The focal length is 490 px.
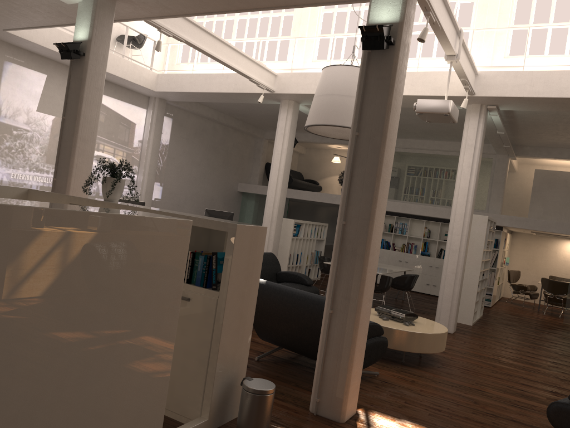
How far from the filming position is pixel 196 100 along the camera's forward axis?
48.4 feet

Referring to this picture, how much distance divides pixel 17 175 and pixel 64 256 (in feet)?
34.5

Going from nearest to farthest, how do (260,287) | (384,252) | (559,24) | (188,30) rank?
(260,287) → (188,30) → (559,24) → (384,252)

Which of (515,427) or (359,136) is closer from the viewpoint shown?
(359,136)

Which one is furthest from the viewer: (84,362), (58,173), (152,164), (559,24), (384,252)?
(384,252)

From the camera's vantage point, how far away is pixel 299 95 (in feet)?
40.2

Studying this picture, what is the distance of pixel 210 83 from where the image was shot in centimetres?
1335

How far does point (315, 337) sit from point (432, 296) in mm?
11581

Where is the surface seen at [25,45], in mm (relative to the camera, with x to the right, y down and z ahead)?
(-5978, -3877, 11365)

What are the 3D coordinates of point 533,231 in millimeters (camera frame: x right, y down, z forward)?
(8105, 572, 16097)

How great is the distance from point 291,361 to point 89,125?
15.3 ft

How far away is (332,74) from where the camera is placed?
858cm

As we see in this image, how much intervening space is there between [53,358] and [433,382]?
5558 mm

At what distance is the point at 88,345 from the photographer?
317cm

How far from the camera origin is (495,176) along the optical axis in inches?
645

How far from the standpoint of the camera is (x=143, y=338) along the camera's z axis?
3.60 meters

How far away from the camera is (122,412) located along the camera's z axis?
11.5 feet

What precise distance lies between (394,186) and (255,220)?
575 centimetres

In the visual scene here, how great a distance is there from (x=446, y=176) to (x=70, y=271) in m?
16.0

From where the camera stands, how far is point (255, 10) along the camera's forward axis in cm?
735

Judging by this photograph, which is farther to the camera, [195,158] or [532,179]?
[532,179]

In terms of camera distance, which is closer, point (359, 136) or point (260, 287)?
point (359, 136)

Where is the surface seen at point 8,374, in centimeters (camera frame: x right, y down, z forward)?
(-152, 88, 271)
